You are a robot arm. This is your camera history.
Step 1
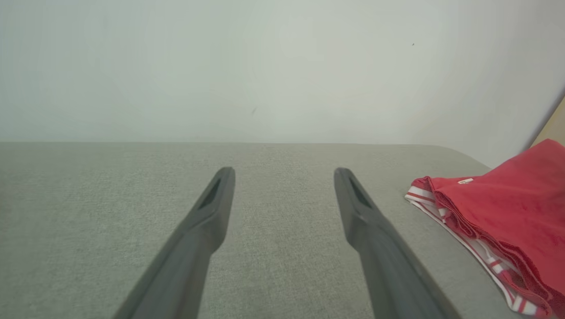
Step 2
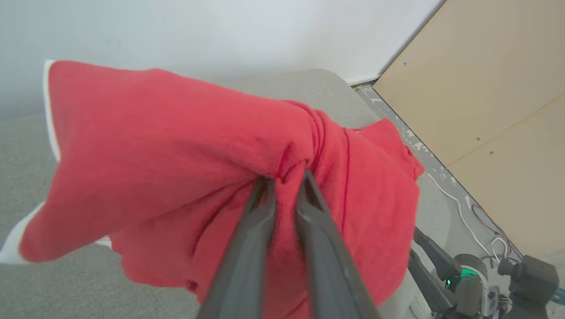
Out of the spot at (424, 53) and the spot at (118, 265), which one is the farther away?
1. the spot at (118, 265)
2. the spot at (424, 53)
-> 2
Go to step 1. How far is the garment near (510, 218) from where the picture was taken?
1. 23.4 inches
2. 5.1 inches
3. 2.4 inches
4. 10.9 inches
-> 4
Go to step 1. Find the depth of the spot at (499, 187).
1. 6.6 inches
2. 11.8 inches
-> 2
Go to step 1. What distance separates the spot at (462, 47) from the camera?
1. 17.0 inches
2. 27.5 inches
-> 2
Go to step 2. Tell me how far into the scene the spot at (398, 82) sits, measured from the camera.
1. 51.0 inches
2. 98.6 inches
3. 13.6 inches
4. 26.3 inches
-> 1
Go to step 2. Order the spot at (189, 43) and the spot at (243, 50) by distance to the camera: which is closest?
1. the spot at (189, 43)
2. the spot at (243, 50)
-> 1
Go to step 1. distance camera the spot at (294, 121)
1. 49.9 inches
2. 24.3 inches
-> 2
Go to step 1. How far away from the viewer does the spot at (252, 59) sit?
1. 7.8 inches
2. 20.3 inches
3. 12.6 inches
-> 2
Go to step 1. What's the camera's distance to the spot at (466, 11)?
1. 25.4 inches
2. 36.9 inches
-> 1
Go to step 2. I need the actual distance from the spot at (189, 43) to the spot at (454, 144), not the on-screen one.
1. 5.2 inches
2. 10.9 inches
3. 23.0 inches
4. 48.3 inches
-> 4
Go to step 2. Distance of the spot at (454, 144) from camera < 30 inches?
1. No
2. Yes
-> 1
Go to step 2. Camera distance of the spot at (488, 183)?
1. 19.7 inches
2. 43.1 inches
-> 2
